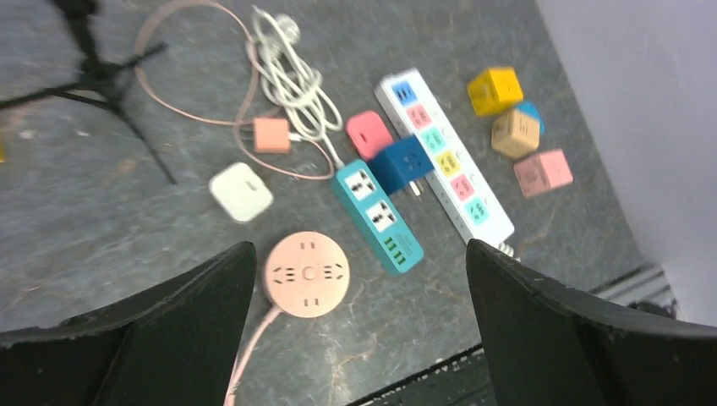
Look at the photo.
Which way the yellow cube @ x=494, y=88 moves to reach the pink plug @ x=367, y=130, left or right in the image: left.
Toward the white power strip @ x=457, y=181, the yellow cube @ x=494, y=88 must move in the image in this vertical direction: down.
